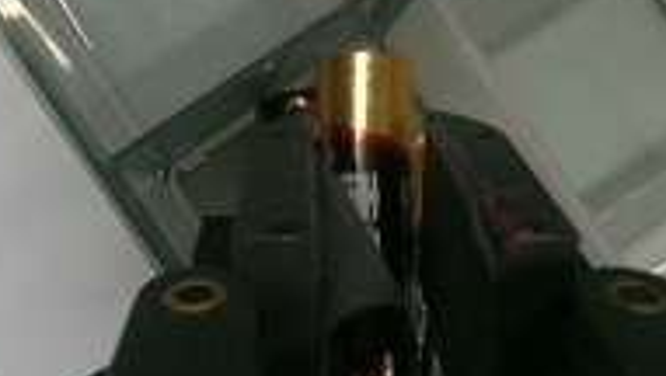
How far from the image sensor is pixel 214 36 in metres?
0.14

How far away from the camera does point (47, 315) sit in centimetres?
13.5

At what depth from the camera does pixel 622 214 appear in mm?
142

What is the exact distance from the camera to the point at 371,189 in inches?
3.50

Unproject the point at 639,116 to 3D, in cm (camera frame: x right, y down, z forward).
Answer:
(5.6, -1.3, 14.2)

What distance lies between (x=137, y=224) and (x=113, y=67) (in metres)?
0.05

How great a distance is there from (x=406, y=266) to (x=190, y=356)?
3.7 cm

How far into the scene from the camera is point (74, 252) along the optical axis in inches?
5.32

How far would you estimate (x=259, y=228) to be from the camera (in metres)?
0.07

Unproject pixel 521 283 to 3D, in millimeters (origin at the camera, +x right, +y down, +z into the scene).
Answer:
(16, 8, 68)

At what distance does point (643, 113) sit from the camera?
0.14m

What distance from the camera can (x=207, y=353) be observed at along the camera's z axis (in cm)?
6.1

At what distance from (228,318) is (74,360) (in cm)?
8.3

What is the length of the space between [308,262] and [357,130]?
2.3 centimetres

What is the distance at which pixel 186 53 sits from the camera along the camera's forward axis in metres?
0.14

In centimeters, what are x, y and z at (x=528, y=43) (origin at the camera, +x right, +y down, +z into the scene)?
(3.6, -2.7, 14.0)
